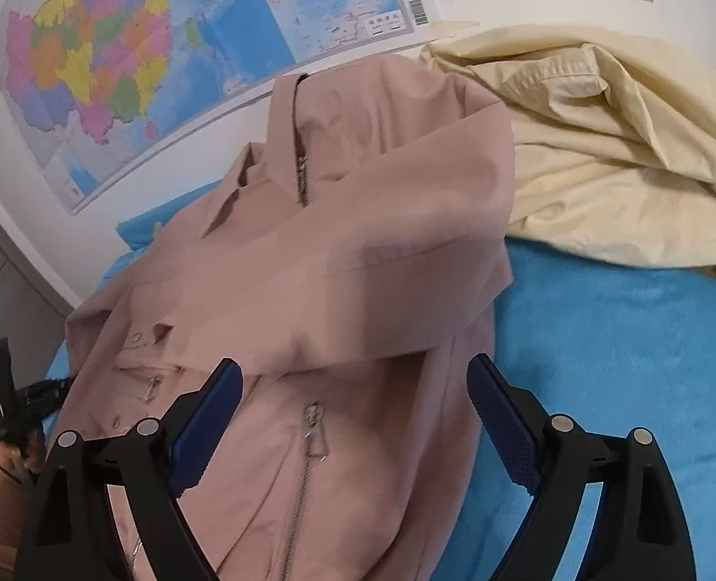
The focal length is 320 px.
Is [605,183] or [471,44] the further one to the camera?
[471,44]

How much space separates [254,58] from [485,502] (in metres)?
0.436

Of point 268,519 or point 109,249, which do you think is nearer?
point 268,519

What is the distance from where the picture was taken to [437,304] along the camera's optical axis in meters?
0.155

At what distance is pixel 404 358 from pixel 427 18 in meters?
0.299

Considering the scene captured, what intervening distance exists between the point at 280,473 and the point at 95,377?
30.2cm

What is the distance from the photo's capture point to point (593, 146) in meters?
0.141

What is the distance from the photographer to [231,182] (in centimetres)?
35.7

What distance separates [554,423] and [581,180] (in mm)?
157

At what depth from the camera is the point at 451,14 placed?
20.8 cm

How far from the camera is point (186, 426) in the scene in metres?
0.069

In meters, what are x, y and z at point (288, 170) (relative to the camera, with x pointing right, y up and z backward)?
(-0.058, 0.100, -0.252)

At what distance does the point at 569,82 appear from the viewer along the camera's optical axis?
0.119 metres

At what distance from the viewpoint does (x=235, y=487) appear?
16.9 centimetres

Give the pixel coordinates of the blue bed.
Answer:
(637, 355)

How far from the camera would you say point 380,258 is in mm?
158

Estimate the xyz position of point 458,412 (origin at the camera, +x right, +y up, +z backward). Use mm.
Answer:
(52, -64, -154)

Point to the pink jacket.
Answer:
[331, 272]

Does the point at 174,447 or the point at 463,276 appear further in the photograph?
the point at 463,276
